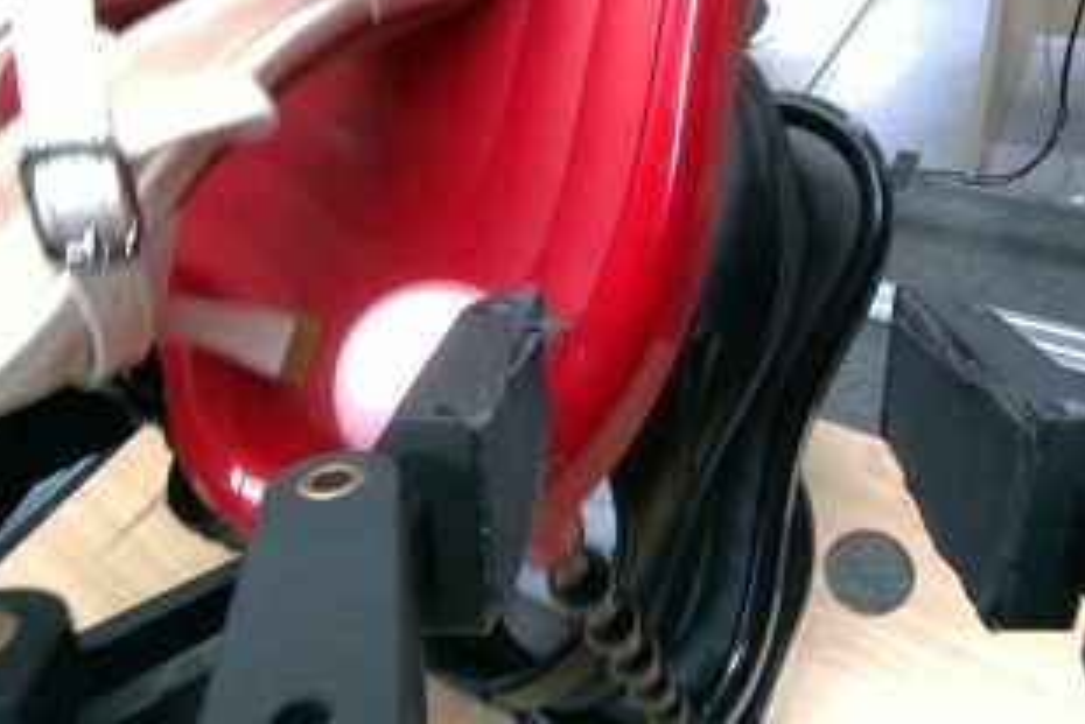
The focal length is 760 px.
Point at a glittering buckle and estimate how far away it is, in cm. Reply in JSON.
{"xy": [78, 176], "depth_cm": 10.9}
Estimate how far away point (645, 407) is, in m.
0.15
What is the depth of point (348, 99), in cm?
19.1
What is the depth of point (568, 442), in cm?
13.3
